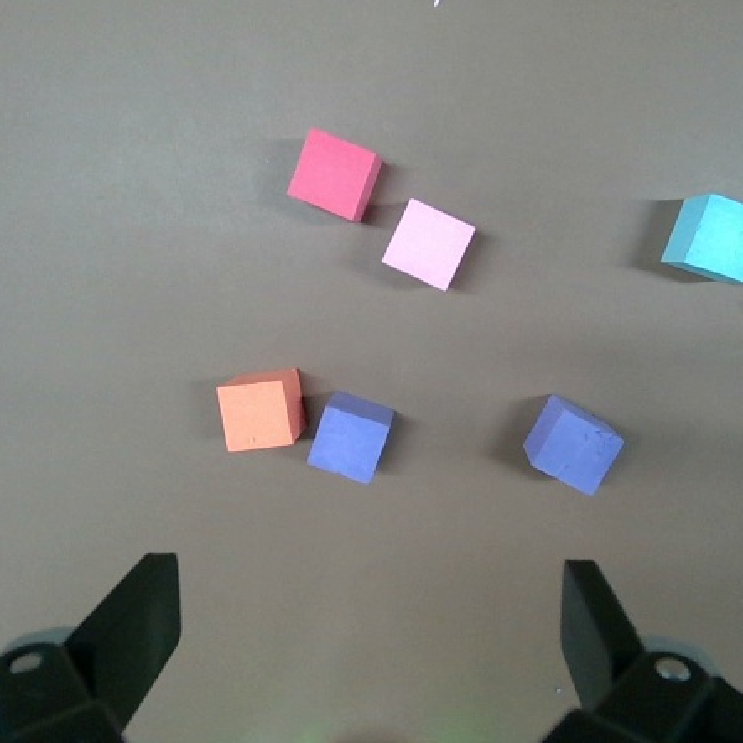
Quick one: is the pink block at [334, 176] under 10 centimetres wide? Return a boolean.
true
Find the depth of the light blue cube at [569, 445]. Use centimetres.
Roughly 57.3 centimetres from the viewpoint.
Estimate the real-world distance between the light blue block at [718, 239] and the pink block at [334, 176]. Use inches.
Looks like 12.9 inches.
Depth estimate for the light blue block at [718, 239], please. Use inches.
Around 21.4 inches.
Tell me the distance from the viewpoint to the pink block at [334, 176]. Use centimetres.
Approximately 54.3 centimetres.
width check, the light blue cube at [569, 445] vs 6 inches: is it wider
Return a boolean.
false
